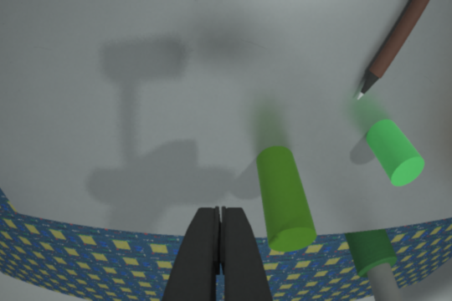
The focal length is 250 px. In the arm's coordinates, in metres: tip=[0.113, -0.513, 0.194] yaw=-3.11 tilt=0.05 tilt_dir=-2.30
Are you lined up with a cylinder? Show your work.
Cylinder: pixel (284, 201)
Spot straight below the gripper: (221, 102)
Offset right in the picture ~ 0.043 m
Offset up in the picture ~ -0.044 m
Picture right, in the arm's axes = (cos(yaw), sin(yaw)) = (cos(-3.11), sin(-3.11)) = (-1.000, -0.032)
Picture up, in the arm's axes = (-sin(yaw), cos(yaw)) = (0.032, -1.000)
Move = offset right * picture right + offset up * picture up = 0.043 * (-1.000, -0.032) + (-0.044) * (0.032, -1.000) = (-0.044, 0.043) m
New position = tip + move = (0.113, -0.513) + (-0.044, 0.043) = (0.069, -0.470) m
Distance to move = sqrt((-0.044)**2 + 0.043**2) = 0.062 m
Lined up (within 0.02 m)? 0.062 >= 0.02, so no
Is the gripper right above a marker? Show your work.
Marker: pixel (394, 43)
Spot straight below the gripper: (221, 102)
Offset right in the picture ~ 0.129 m
Offset up in the picture ~ 0.059 m
Picture right, in the arm's axes = (cos(yaw), sin(yaw)) = (cos(-3.11), sin(-3.11)) = (-1.000, -0.032)
Picture up, in the arm's axes = (-sin(yaw), cos(yaw)) = (0.032, -1.000)
Move = offset right * picture right + offset up * picture up = 0.129 * (-1.000, -0.032) + 0.059 * (0.032, -1.000) = (-0.127, -0.063) m
New position = tip + move = (0.113, -0.513) + (-0.127, -0.063) = (-0.014, -0.576) m
Distance to move = sqrt((-0.127)**2 + (-0.063)**2) = 0.142 m
Lined up (within 0.02 m)? 0.142 >= 0.02, so no
